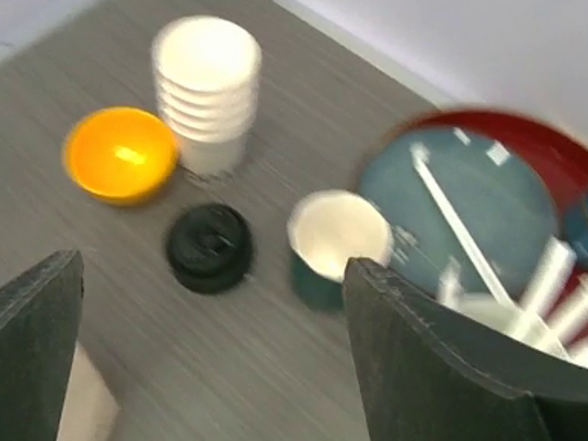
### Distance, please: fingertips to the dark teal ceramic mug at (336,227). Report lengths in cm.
Around 40.4cm to the dark teal ceramic mug at (336,227).

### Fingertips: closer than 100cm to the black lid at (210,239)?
yes

